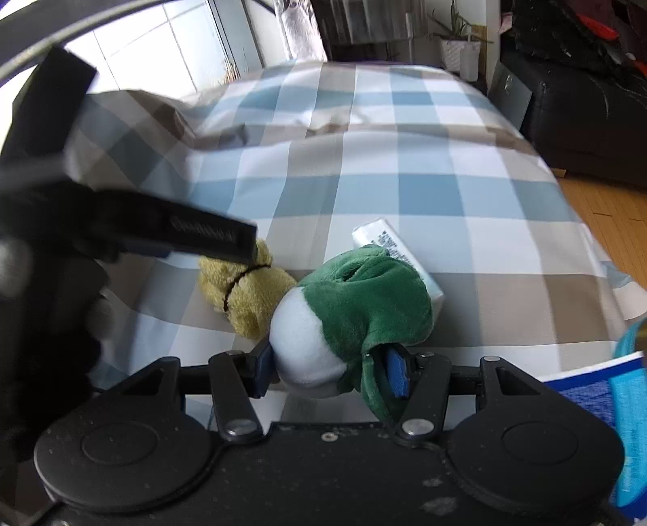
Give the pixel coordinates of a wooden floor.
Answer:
[607, 218]

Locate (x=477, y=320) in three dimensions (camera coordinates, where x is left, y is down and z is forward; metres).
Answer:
(-0.102, 0.039, 0.191)

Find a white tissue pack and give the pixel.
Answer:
(387, 242)

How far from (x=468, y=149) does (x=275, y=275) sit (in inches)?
10.11

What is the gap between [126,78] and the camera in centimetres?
184.6

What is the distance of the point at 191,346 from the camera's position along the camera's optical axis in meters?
0.22

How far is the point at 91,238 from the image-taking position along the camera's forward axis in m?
0.09

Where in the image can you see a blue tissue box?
(586, 400)

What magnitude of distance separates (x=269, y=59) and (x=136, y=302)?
1.14m

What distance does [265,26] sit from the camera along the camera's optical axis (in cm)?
85.2

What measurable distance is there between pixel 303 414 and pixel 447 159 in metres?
0.28

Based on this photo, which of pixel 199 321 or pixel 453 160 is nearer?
pixel 199 321

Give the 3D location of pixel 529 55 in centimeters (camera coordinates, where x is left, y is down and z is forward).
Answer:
(-60.0, -63.3, 58.8)

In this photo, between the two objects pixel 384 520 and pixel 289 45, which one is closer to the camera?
pixel 384 520

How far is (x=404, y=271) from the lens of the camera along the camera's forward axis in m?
0.12

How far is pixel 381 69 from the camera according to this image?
0.46m

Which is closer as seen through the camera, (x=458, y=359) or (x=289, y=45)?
(x=458, y=359)

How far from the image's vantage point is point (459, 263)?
22.0 centimetres

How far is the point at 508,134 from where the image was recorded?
31.3cm

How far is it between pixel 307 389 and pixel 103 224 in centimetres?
10.0
